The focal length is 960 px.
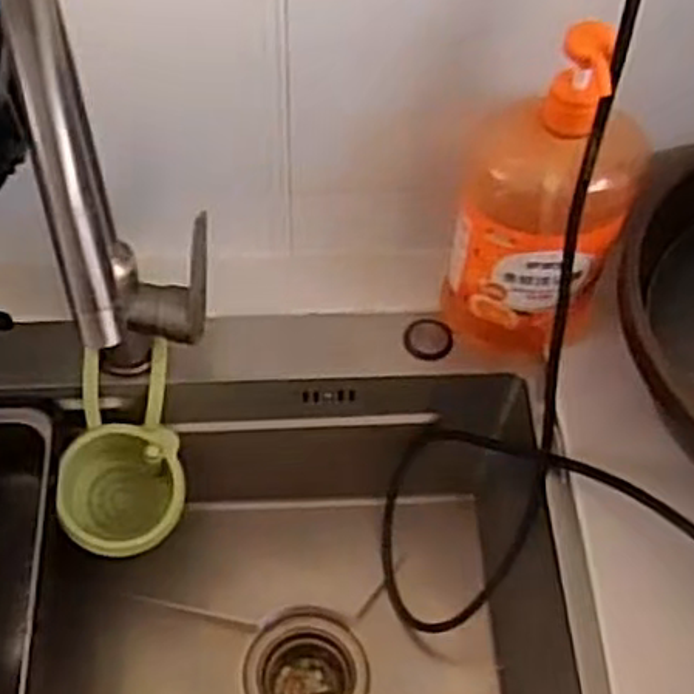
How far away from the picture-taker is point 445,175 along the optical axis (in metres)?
0.730

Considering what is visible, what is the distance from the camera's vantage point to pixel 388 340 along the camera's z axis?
853 mm

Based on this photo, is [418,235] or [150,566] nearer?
[418,235]

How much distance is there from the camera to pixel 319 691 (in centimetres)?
86.8

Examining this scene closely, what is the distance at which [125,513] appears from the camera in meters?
0.799

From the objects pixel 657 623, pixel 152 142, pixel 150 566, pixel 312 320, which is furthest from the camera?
pixel 150 566

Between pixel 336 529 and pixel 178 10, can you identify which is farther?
pixel 336 529

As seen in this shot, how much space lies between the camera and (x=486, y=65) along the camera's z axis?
0.675 meters

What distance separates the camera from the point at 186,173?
764mm

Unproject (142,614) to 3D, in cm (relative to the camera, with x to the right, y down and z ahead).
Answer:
(-21.3, 28.0, 96.6)

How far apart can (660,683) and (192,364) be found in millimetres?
490

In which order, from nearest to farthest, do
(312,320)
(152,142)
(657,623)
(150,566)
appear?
1. (657,623)
2. (152,142)
3. (312,320)
4. (150,566)

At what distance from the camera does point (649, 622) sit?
64.1 cm

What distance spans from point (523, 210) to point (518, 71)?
3.89 inches

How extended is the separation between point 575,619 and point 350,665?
0.264 meters

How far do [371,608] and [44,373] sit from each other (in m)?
0.373

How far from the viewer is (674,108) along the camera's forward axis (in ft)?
3.444

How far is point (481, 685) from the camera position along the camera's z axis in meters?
0.819

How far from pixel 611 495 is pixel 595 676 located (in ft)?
0.429

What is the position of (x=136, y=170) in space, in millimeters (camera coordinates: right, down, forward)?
(-166, -136, 760)

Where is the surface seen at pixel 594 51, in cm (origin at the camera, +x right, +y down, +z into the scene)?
(14.6, -17.3, 59.2)

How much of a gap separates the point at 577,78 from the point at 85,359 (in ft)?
1.360

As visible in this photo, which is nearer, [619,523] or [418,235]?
[619,523]
